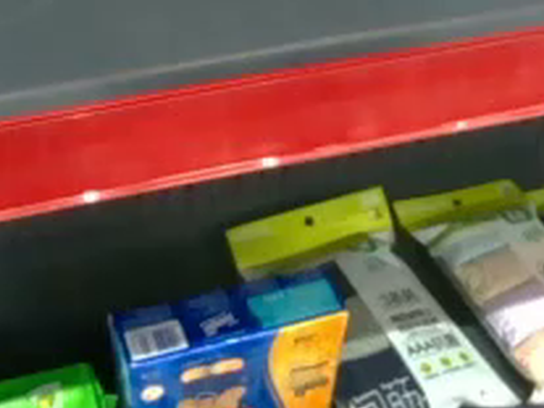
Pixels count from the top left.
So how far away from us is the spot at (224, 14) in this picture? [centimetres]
About 37.0 centimetres
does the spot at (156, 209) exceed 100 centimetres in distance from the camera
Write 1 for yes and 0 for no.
0
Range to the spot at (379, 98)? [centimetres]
About 36.8 centimetres
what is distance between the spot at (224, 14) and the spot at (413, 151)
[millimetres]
About 489 millimetres
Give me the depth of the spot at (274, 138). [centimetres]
About 35.8 centimetres
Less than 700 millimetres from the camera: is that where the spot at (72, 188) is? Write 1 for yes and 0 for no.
1
